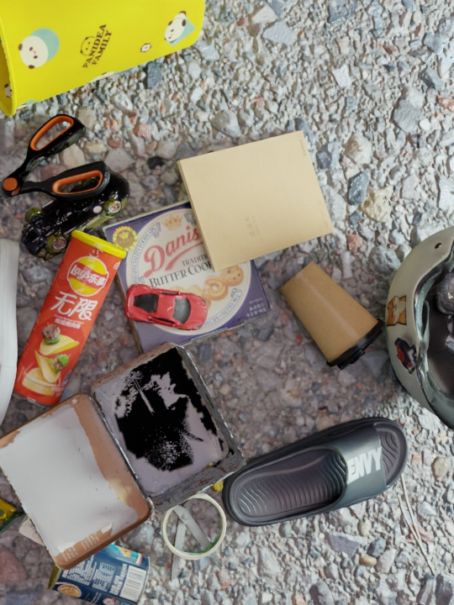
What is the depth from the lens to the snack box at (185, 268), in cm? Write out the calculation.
Edge pixels: (130, 326), (262, 285)
Physical size across the line of sight ≈ 18.3 cm
Apparent size = √((262 − 130)² + (326 − 285)²) = 138 px
Focal length ≈ 770 px
Depth = focal length × physical size ÷ apparent size = 770 × 18.3 ÷ 138 = 102.1 cm
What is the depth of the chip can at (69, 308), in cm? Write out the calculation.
Edge pixels: (102, 239), (29, 400)
Physical size across the line of sight ≈ 22.0 cm
Apparent size = √((102 − 29)² + (400 − 239)²) = 177 px
Depth = focal length × physical size ÷ apparent size = 770 × 22.0 ÷ 177 = 95.7 cm
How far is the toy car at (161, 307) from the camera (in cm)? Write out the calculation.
Edge pixels: (125, 300), (207, 314)
Physical size across the line of sight ≈ 10.5 cm
Apparent size = √((207 − 125)² + (314 − 300)²) = 83 px
Depth = focal length × physical size ÷ apparent size = 770 × 10.5 ÷ 83 = 97.4 cm
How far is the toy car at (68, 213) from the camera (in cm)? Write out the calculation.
Edge pixels: (22, 244), (129, 184)
Physical size across the line of sight ≈ 15.8 cm
Apparent size = √((129 − 22)² + (244 − 184)²) = 123 px
Depth = focal length × physical size ÷ apparent size = 770 × 15.8 ÷ 123 = 98.9 cm
